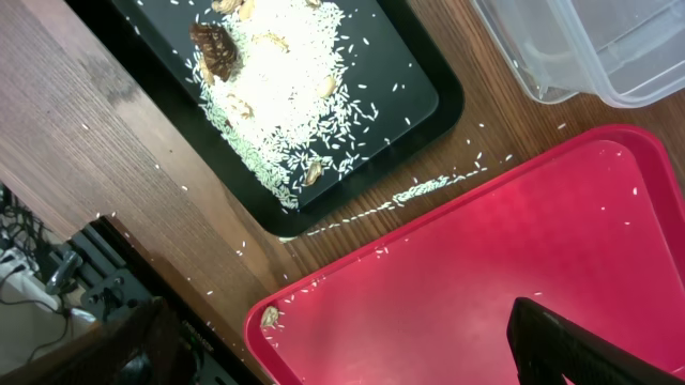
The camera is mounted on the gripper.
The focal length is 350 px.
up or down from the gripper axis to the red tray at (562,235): down
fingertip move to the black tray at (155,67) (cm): left: 15.2, up: 4.0 and forward: 22.6
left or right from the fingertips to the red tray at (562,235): right
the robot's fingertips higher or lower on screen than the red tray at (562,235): lower
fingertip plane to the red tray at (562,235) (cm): 19.4
